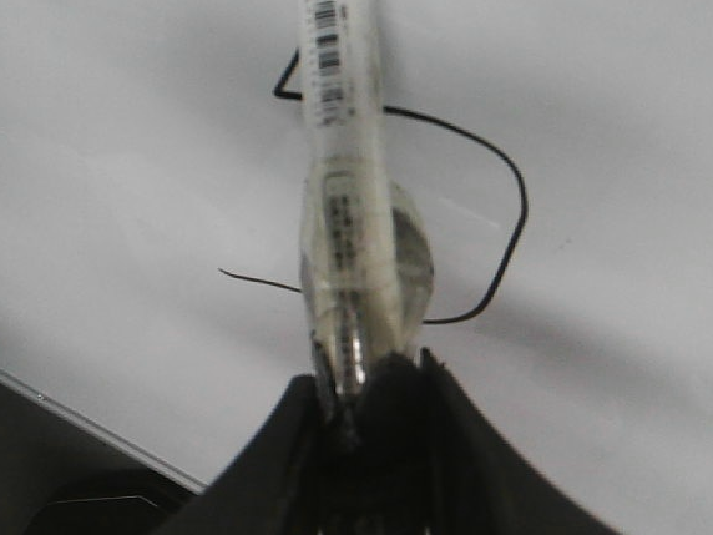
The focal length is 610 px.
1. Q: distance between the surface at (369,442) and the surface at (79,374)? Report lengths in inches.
12.8 in
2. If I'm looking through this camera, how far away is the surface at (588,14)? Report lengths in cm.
12.4 cm
